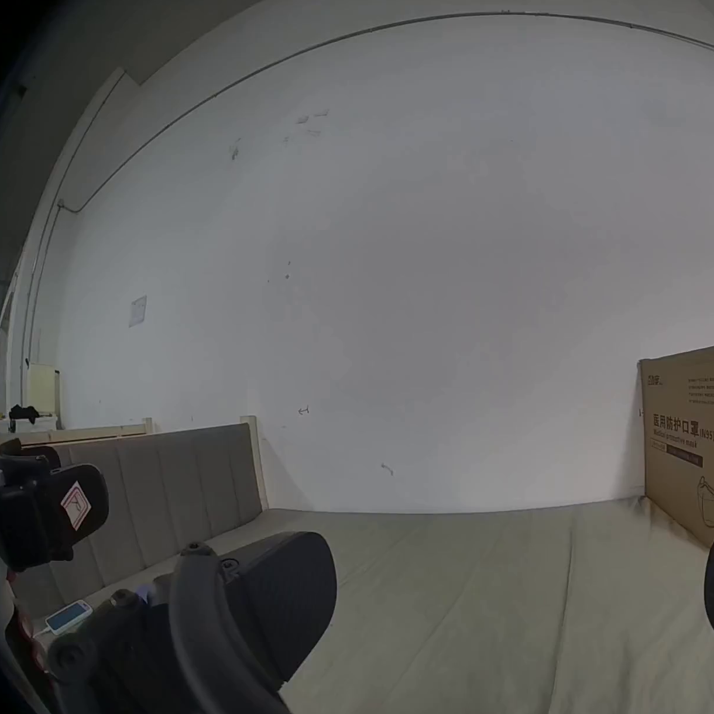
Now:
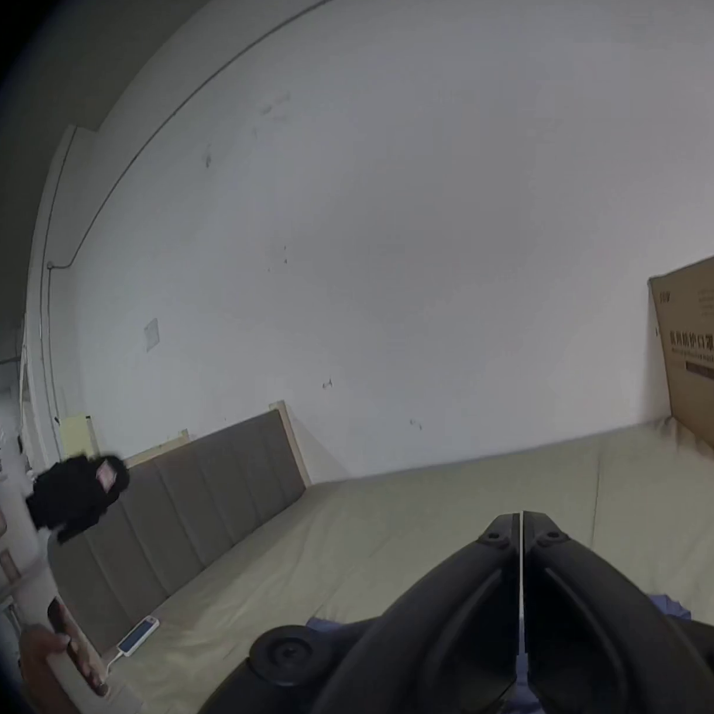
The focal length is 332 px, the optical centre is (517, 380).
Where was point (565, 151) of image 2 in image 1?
[578, 226]
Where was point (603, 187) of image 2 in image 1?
[609, 266]
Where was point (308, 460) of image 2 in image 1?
[269, 482]
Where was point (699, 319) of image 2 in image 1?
[685, 405]
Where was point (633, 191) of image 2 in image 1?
[636, 274]
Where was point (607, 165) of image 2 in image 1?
[616, 246]
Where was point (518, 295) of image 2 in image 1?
[511, 358]
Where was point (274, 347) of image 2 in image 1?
[257, 360]
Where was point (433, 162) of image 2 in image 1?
[451, 212]
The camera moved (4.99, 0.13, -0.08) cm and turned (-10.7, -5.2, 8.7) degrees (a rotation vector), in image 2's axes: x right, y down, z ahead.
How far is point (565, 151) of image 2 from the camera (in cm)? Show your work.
Match in image 1: (578, 226)
Lens distortion: too large to triangulate
Depth ~ 101.2 cm
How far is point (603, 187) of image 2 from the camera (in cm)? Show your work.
Match in image 1: (609, 266)
Lens distortion: too large to triangulate
Depth ~ 102.9 cm
